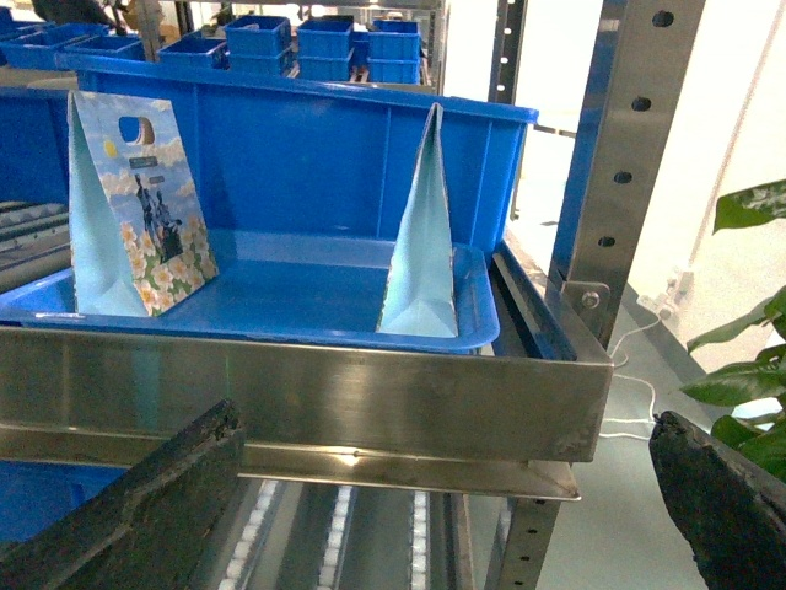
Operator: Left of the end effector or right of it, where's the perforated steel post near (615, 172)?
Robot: Confirmed: right.
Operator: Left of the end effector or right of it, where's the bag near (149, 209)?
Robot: Confirmed: left.
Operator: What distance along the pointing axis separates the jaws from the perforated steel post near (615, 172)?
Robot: 29.6cm from the fingertips.
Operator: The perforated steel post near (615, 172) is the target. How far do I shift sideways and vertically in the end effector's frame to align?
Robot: It's 14.6cm to the right and 2.7cm down.
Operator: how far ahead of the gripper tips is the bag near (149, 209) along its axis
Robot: 27.3cm ahead.
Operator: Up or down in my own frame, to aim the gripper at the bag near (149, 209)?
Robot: Go down.
